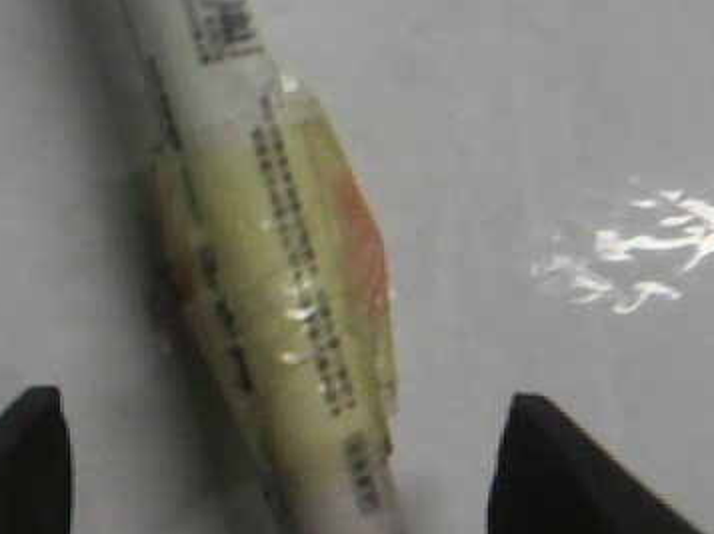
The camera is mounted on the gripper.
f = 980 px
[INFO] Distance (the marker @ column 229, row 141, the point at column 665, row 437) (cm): 8.8
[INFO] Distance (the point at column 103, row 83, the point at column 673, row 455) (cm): 10.2
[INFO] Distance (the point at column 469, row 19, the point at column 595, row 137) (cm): 2.7
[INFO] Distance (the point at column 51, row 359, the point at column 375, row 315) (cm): 4.1
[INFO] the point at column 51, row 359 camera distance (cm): 12.0
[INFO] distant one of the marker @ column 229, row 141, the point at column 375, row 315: point at column 375, row 315
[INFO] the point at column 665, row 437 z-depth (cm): 15.7
